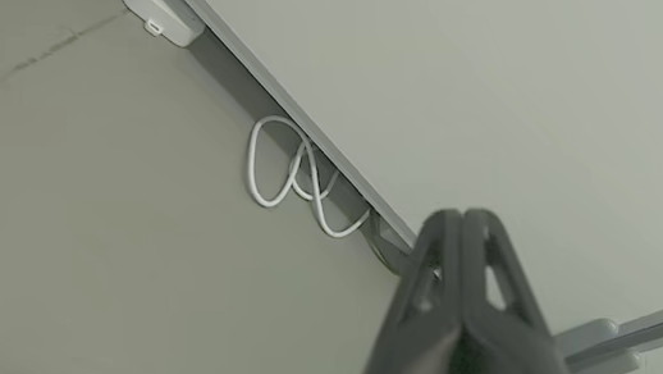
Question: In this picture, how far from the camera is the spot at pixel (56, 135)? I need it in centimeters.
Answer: 66.0 centimeters.

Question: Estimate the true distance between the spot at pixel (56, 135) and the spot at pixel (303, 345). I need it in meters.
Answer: 0.340 meters.

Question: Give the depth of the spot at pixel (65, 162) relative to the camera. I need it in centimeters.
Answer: 65.3 centimeters.

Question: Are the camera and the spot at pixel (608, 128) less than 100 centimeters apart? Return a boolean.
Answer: True

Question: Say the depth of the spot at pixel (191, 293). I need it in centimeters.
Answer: 68.5 centimeters.

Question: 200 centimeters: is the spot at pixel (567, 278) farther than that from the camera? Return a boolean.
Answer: False

